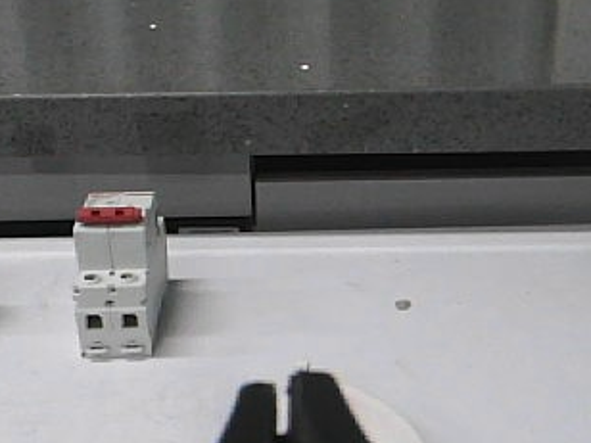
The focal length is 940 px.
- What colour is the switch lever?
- The switch lever is red.
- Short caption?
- Circuit breaker on a white surface
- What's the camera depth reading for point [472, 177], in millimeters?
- Its depth is about 589 mm.
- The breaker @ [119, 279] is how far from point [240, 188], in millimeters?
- They're about 147 mm apart.
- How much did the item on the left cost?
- Can't tell from the photo
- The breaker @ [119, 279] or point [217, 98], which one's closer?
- The breaker @ [119, 279] is in front.
